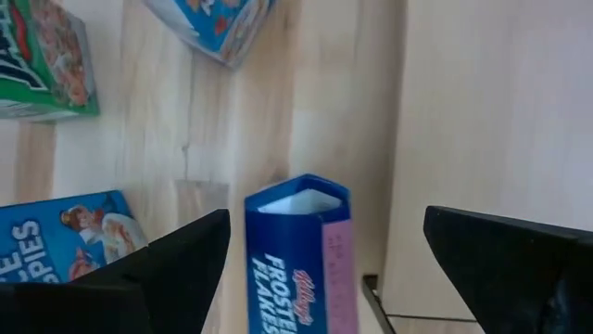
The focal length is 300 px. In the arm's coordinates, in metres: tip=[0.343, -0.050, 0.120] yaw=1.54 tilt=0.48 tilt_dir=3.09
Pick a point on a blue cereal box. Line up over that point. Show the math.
Blue cereal box: pixel (301, 289)
Going straight down, the gripper lands at: (326, 222)
Error right in the image ≈ -0.009 m
Error up in the image ≈ -0.021 m
Image right, in the arm's axes = (cos(yaw), sin(yaw)) = (cos(1.54), sin(1.54)) = (0.031, 1.000)
Image up, in the arm's axes = (-sin(yaw), cos(yaw)) = (-1.000, 0.031)
Move = error right × image right + error up × image up = -0.009 × (0.031, 1.000) + (-0.021) × (-1.000, 0.031) = (0.021, -0.010) m
Target = tip + move = (0.343, -0.050) + (0.021, -0.010) = (0.364, -0.060) m
Length of the move = √(0.021² + (-0.010)²) = 0.023 m
Lined up before moving (within 0.02 m)? 0.023 ≥ 0.02, so no
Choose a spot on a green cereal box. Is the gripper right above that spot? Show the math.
Green cereal box: pixel (48, 93)
Going straight down, the gripper lands at: (326, 222)
Error right in the image ≈ -0.163 m
Error up in the image ≈ 0.074 m
Image right, in the arm's axes = (cos(yaw), sin(yaw)) = (cos(1.54), sin(1.54)) = (0.031, 1.000)
Image up, in the arm's axes = (-sin(yaw), cos(yaw)) = (-1.000, 0.031)
Move = error right × image right + error up × image up = -0.163 × (0.031, 1.000) + 0.074 × (-1.000, 0.031) = (-0.079, -0.161) m
Target = tip + move = (0.343, -0.050) + (-0.079, -0.161) = (0.264, -0.211) m
Length of the move = √((-0.079)² + (-0.161)²) = 0.179 m
Lined up (within 0.02 m)? 0.179 ≥ 0.02, so no
